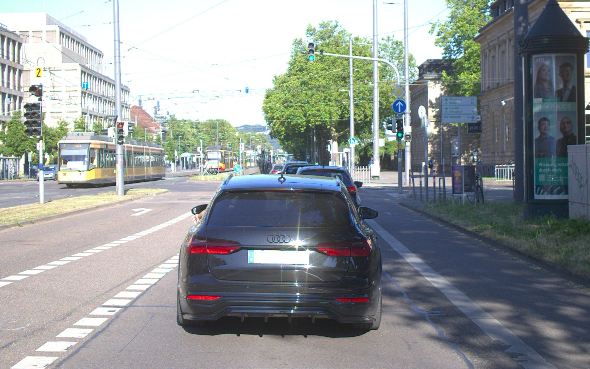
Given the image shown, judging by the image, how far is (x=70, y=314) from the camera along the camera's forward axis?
34.9 feet

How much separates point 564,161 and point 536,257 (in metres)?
8.36

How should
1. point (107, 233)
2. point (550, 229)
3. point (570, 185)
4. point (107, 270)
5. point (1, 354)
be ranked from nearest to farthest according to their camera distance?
point (1, 354)
point (107, 270)
point (550, 229)
point (107, 233)
point (570, 185)

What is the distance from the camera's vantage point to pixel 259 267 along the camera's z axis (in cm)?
881

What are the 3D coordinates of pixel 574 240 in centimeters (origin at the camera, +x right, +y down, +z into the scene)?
(498, 106, 1859)

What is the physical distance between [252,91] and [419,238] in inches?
1476

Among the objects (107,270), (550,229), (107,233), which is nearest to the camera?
(107,270)

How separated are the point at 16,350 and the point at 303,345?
2402 mm

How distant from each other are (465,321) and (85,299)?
426 cm

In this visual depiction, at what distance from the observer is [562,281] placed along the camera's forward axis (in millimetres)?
14427

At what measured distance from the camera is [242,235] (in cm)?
879

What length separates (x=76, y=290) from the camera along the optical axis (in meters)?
12.5

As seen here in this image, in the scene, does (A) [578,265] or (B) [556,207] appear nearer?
(A) [578,265]

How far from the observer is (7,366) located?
7.93 metres

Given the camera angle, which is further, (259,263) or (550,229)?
(550,229)

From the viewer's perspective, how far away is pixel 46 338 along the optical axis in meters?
9.15

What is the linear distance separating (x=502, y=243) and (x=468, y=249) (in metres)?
0.91

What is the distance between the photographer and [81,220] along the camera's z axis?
26.7 meters

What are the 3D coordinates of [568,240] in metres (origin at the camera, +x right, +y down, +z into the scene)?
(4.88, 1.04, 18.63)

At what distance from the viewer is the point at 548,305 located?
38.6ft

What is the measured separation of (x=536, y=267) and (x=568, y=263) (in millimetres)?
1079

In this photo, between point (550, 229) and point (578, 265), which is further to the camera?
point (550, 229)

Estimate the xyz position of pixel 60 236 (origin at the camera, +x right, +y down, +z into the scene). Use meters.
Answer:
(-4.66, 1.11, 21.08)
